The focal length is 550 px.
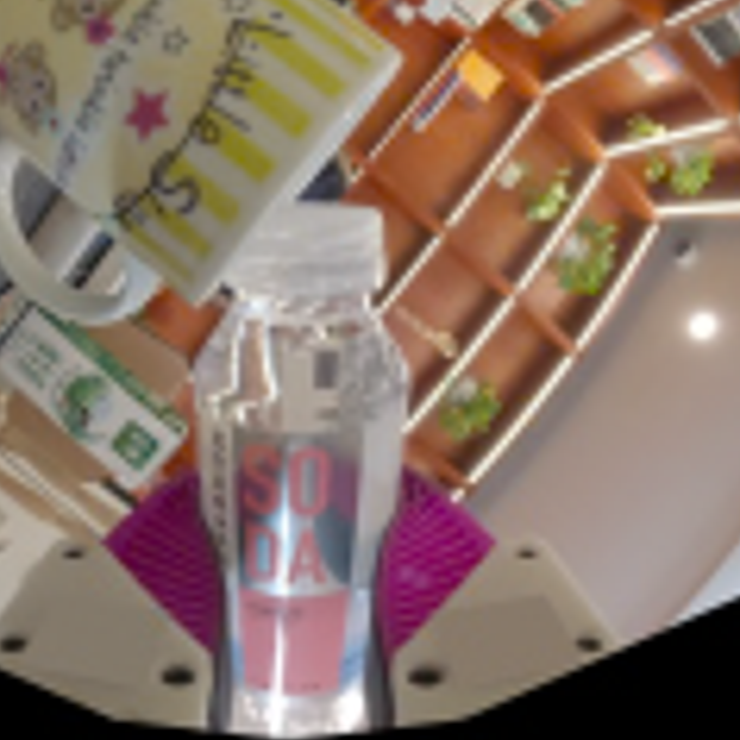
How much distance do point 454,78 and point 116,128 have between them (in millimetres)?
2284

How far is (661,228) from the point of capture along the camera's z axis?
2.27 m

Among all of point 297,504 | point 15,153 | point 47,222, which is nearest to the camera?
point 297,504

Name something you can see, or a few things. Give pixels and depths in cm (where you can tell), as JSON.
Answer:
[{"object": "clear plastic water bottle", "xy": [297, 473]}, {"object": "cream mug", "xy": [141, 59], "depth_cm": 7.8}]

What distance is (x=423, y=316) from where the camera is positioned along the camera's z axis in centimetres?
233.5

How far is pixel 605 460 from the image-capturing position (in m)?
2.04

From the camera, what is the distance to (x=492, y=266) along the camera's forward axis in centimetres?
217.6

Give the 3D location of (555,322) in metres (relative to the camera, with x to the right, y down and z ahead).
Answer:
(0.841, -0.178, 2.387)

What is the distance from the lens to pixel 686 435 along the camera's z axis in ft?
5.83

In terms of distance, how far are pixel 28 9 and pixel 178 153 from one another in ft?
0.15

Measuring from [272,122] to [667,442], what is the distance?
6.976 ft

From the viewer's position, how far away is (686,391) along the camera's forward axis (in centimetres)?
186.4

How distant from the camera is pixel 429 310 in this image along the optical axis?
2.33 meters

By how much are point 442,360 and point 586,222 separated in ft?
2.88

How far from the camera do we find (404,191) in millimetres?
2096

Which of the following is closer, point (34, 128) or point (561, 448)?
point (34, 128)

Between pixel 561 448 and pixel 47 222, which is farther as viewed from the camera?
pixel 561 448

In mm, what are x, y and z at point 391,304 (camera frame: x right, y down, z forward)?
(93, -268, 2262)
